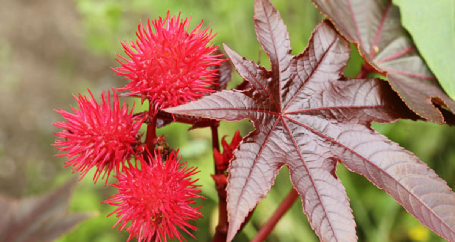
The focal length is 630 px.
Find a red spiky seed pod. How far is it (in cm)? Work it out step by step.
Location: (170, 62)
Edge pixels: (116, 74), (216, 49)
Span in the image = sqrt((216 - 116)^2 + (74 - 49)^2) = 103 px
True span: about 3.3 cm
Distance = focal length * true span / span in the image = 630 * 3.3 / 103 = 20.2 cm
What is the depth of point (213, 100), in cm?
19.7
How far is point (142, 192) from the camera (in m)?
0.20
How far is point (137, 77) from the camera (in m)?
0.20
